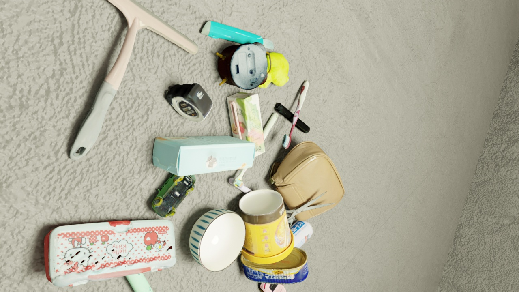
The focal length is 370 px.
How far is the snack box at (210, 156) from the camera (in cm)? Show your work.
Endpoints: (152, 157), (254, 154)
Actual span ≈ 18.1 cm
Apparent span = √((254 − 152)² + (157 − 154)²) = 102 px
Depth = focal length × actual span / apparent span = 370 × 18.1 / 102 = 65.7 cm
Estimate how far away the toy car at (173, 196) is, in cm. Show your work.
Endpoints: (192, 175), (160, 216)
Actual span ≈ 9.0 cm
Apparent span = √((192 − 160)² + (216 − 175)²) = 52 px
Depth = focal length × actual span / apparent span = 370 × 9.0 / 52 = 64.0 cm
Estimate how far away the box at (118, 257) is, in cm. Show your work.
Endpoints: (44, 258), (175, 246)
Actual span ≈ 20.0 cm
Apparent span = √((175 − 44)² + (258 − 246)²) = 132 px
Depth = focal length × actual span / apparent span = 370 × 20.0 / 132 = 56.1 cm
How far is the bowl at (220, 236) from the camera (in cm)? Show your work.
Endpoints: (217, 209), (217, 271)
Actual span ≈ 11.9 cm
Apparent span = 271 − 209 = 62 px
Depth = focal length × actual span / apparent span = 370 × 11.9 / 62 = 71.0 cm
